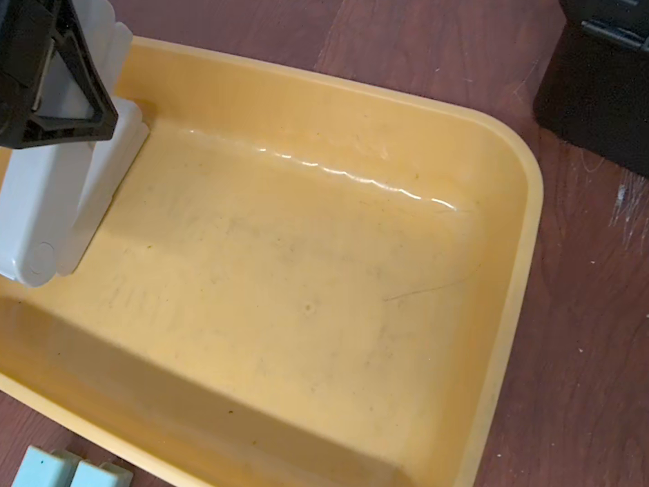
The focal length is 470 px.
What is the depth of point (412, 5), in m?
0.416
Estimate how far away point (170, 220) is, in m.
0.364
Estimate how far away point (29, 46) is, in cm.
18.3
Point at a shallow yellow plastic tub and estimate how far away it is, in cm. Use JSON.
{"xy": [270, 340], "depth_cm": 32.0}
